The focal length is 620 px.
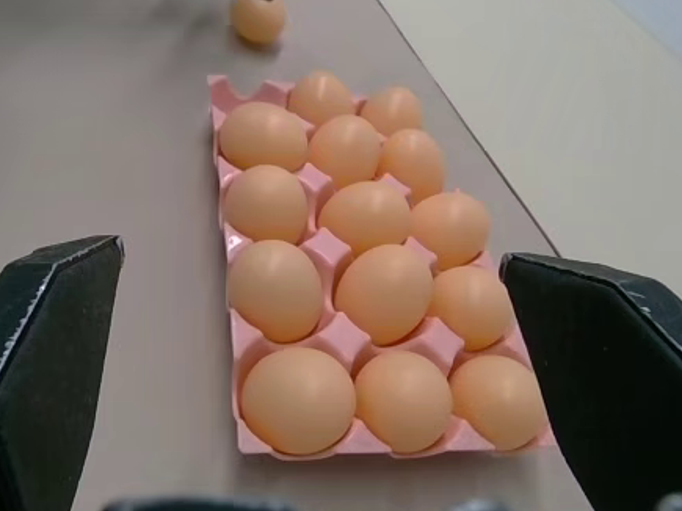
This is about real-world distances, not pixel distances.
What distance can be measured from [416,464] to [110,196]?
0.195m

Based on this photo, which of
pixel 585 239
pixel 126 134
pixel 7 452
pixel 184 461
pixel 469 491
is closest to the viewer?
pixel 7 452

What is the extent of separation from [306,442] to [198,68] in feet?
0.907

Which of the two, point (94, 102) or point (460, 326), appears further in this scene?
point (94, 102)

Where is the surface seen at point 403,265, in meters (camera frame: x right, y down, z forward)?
(0.027, 0.004, 0.281)

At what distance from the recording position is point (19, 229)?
0.274 metres

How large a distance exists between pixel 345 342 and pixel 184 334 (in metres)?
0.073

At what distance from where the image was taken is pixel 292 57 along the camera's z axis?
458mm

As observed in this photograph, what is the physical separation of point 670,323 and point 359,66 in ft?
1.447

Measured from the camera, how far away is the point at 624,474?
0.077 metres

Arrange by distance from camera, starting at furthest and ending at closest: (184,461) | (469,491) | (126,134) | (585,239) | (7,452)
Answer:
(585,239)
(126,134)
(469,491)
(184,461)
(7,452)

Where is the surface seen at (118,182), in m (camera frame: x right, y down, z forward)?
(-0.117, -0.039, 0.318)

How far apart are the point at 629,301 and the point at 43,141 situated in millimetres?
313

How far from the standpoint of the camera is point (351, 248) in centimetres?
29.6

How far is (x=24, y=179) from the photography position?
11.55 inches

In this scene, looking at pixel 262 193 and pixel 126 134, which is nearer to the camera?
pixel 262 193

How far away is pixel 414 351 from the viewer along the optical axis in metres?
0.277

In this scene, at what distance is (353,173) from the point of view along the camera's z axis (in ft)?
1.092

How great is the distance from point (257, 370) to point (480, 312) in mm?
108

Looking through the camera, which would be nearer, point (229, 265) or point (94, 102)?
point (229, 265)

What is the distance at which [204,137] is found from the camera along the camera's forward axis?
1.204 feet

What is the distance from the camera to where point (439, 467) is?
0.278m

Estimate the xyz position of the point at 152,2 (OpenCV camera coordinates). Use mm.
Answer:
(-139, -189, 442)
